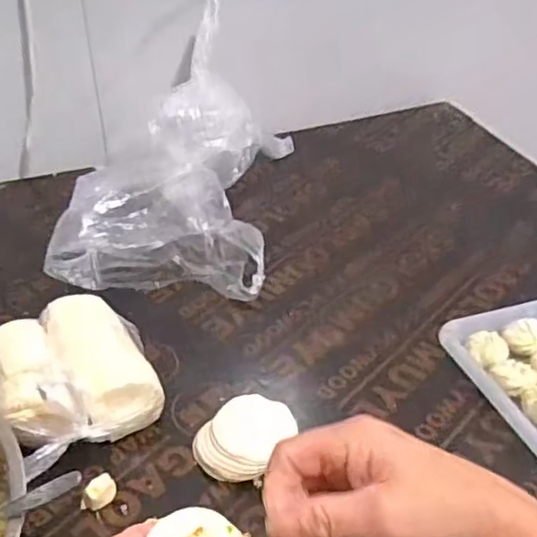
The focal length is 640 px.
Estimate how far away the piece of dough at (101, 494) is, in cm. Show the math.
Opposite edges: (100, 474), (100, 510)
Physical span ≈ 2.6 cm
Span in pixels = 510 − 474 = 36 px
Depth = focal length × physical span / span in pixels = 640 × 2.6 / 36 = 46.2 cm
